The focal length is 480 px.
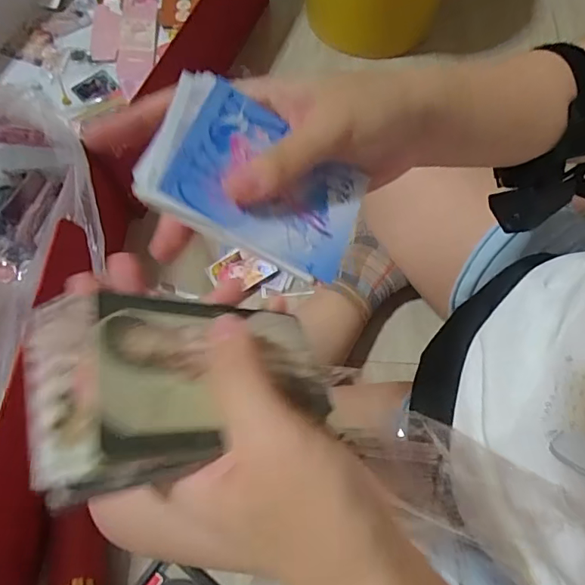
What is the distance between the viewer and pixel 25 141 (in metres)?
0.556

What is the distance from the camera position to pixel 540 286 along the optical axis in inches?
13.56

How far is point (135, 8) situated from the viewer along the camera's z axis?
2.829ft

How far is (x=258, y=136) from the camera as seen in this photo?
0.227m

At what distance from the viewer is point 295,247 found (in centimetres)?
22.5

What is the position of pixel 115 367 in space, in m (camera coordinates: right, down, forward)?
(-0.057, 0.024, 0.158)

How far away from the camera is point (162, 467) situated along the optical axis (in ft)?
0.476

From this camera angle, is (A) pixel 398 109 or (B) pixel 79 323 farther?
(A) pixel 398 109

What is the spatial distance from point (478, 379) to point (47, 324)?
0.903 ft

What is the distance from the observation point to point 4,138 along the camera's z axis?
1.814ft

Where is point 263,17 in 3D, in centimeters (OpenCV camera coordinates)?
(-5.5, -52.3, 91.1)

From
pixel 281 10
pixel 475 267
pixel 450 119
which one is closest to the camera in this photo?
pixel 450 119

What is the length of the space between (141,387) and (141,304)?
0.113 feet

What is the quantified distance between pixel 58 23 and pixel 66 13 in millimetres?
22

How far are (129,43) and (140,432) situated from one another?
84.7 cm

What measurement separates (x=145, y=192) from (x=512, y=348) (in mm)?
263

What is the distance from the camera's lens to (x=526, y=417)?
296mm

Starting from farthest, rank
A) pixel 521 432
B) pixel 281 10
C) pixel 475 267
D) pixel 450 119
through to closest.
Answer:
pixel 281 10 > pixel 475 267 > pixel 521 432 > pixel 450 119

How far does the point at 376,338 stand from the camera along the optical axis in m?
0.624

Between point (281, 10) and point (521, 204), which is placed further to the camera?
point (281, 10)

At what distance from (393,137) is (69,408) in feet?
0.610

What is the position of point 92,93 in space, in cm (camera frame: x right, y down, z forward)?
(-31.8, -31.8, 77.8)

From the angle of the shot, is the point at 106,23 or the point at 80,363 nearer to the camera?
the point at 80,363
